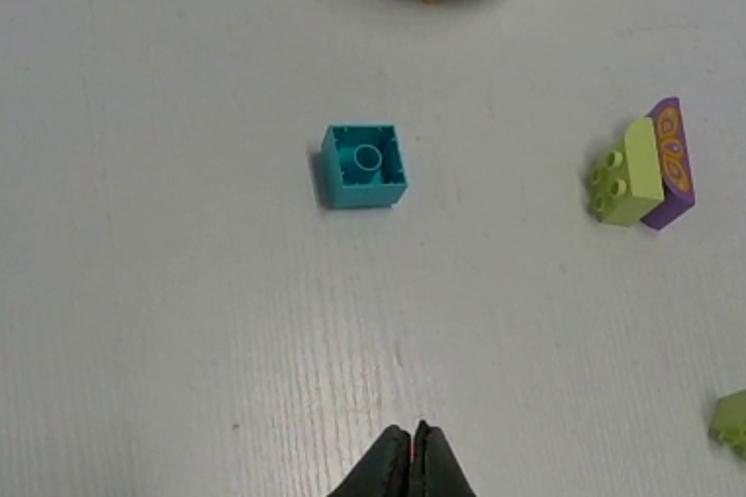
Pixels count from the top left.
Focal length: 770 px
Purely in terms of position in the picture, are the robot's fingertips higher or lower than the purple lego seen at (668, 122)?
lower
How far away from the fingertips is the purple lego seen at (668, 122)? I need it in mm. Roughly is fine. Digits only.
314
